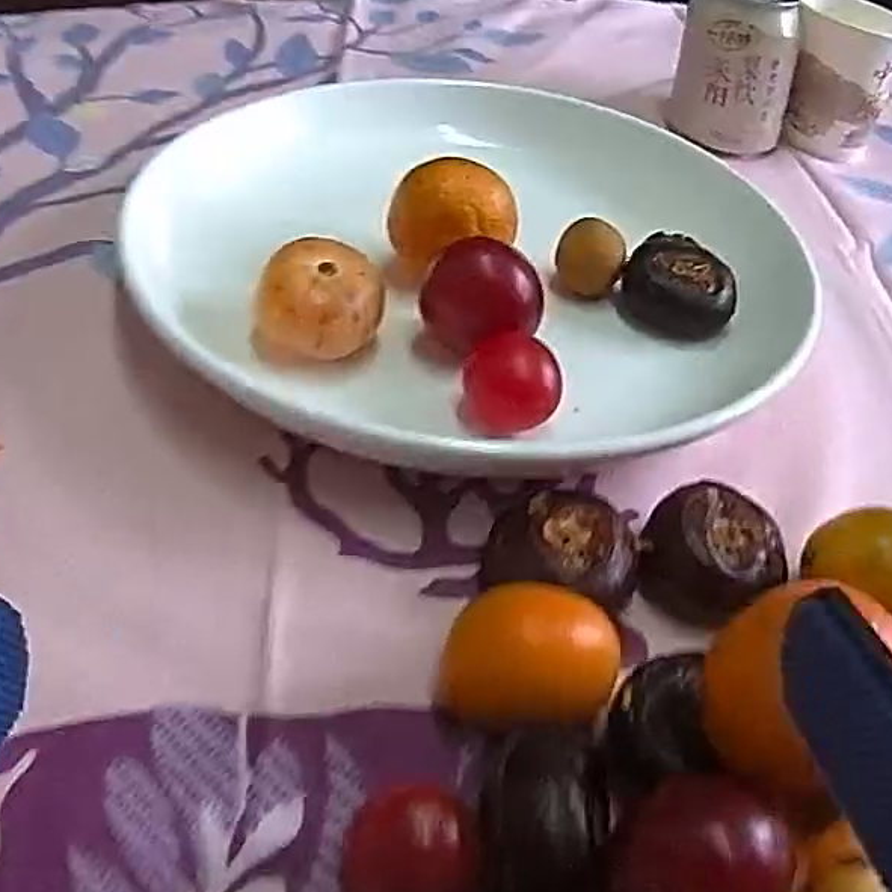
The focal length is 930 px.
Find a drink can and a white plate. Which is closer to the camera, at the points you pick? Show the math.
Drink can: at (729, 100), depth ≈ 45.5 cm
White plate: at (310, 162), depth ≈ 39.8 cm
Comparison: 39.8 < 45.5
Answer: white plate
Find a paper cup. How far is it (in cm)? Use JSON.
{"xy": [855, 46], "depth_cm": 43.0}
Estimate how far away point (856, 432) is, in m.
0.300
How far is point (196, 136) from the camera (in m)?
0.369
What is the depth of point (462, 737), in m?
0.205
